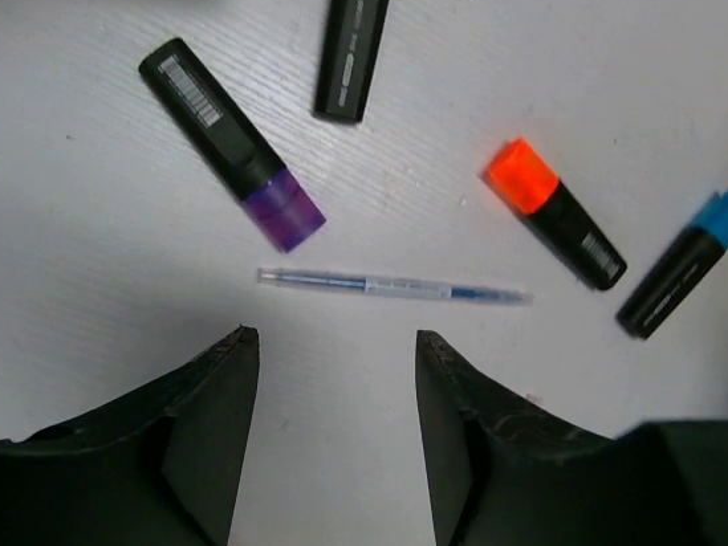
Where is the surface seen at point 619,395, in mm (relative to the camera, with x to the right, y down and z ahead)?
(164, 78, 333)

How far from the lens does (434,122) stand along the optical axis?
10.76 inches

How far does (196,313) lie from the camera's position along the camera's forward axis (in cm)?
25.5

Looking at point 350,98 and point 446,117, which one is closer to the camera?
point 350,98

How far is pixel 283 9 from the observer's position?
245 millimetres

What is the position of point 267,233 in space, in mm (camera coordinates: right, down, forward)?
(-48, -19, 258)

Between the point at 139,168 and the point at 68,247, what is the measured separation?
4.9 centimetres

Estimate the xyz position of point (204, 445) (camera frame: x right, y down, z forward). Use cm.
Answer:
(-3.0, 3.2, 9.6)

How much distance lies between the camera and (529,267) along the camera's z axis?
0.301m

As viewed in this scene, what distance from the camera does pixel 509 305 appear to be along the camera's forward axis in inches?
11.85

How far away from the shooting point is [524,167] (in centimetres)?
27.2

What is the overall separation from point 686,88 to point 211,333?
30.7 cm

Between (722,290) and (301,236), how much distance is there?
0.925ft

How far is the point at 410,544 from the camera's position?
1.009 feet

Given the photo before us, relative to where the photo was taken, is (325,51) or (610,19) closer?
(325,51)

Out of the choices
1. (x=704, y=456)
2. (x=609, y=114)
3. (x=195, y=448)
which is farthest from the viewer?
(x=609, y=114)

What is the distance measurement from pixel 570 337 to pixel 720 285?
11.5 cm

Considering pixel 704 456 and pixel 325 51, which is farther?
pixel 325 51

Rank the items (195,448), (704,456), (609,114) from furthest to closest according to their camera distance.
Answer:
(609,114) → (195,448) → (704,456)

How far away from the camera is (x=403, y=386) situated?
0.955 feet

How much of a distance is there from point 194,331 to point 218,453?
16.0cm

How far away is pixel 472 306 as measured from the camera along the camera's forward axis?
0.968ft

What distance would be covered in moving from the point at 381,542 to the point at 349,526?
24mm
